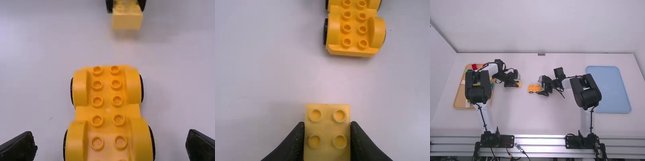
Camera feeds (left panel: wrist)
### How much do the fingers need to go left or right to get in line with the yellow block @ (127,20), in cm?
right 1.9 centimeters

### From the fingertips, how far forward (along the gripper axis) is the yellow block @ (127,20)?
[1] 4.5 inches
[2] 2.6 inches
1

